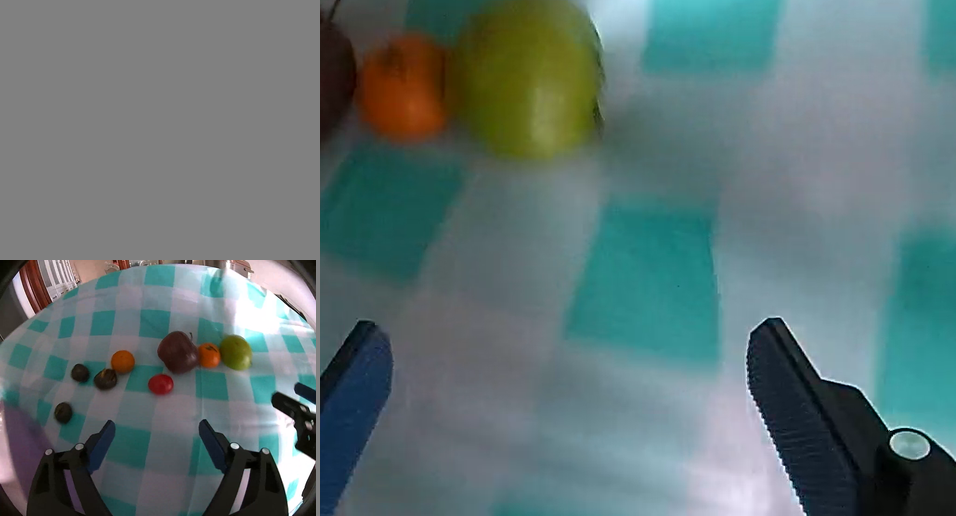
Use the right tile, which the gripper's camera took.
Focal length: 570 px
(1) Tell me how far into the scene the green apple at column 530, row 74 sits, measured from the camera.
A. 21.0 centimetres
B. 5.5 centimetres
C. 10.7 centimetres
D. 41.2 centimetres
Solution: A
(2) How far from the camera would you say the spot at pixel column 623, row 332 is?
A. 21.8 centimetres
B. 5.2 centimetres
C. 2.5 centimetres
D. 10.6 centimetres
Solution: A
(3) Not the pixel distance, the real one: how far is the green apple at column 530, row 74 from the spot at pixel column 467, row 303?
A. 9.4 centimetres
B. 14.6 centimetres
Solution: A
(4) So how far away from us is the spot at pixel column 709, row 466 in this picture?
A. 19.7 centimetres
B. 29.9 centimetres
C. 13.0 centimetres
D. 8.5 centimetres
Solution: A
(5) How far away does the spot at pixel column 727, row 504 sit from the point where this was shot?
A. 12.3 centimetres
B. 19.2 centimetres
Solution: B
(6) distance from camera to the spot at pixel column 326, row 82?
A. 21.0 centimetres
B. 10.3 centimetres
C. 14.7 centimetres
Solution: A
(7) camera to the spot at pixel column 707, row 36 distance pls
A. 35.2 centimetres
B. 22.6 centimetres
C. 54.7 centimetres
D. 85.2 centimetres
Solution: B
